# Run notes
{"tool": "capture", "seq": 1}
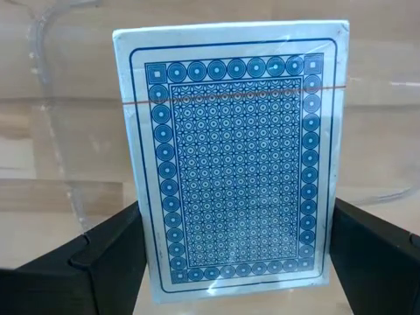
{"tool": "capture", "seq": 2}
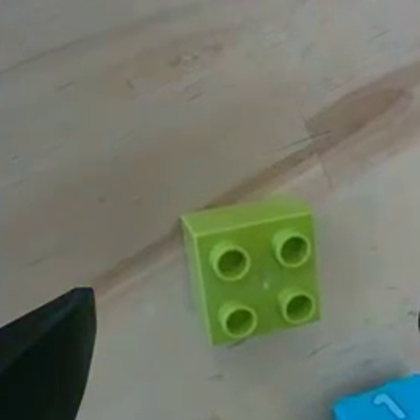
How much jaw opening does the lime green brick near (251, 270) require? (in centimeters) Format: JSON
{"value_cm": 3.2}
